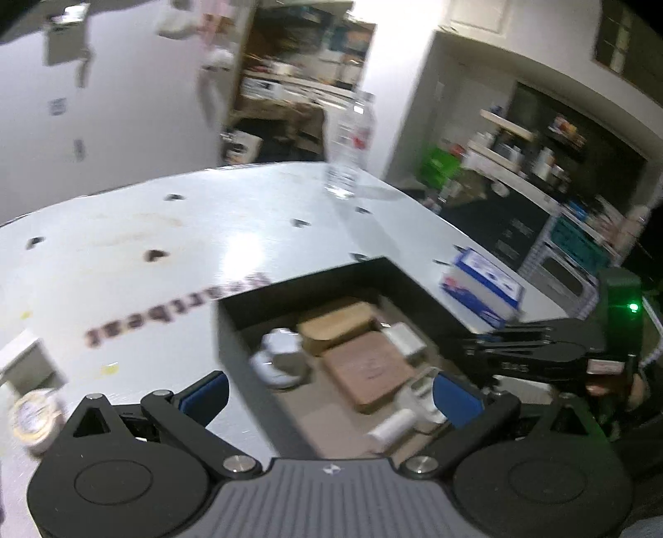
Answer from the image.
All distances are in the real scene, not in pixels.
Between the point at (x=410, y=131) and the point at (x=538, y=204), the distance is 0.89 m.
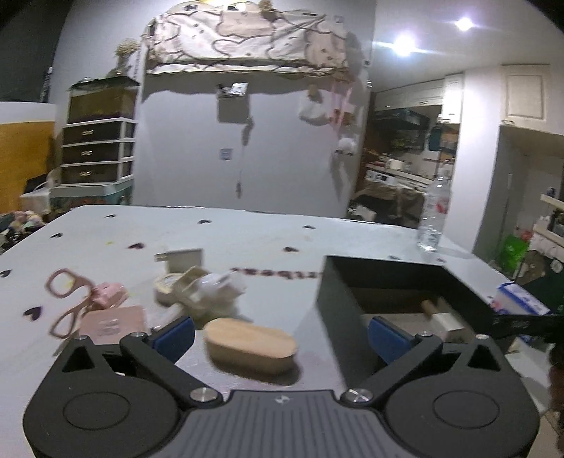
Between the point at (x=157, y=364) and the point at (x=100, y=232), the distance is 0.52 m.
